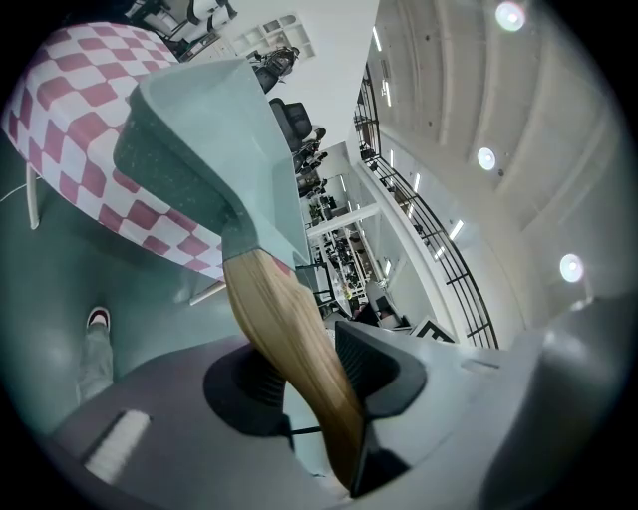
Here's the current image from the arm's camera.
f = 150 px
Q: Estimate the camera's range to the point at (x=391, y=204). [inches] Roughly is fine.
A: The depth is 157 in.
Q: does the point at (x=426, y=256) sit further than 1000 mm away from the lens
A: Yes
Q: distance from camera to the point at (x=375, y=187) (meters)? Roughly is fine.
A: Maybe 4.56 m.
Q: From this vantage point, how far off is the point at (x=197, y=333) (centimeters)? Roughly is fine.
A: 80 cm or so.
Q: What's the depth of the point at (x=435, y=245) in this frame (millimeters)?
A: The depth is 3511 mm.
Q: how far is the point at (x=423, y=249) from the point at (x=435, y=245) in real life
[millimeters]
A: About 730 mm, straight-line.
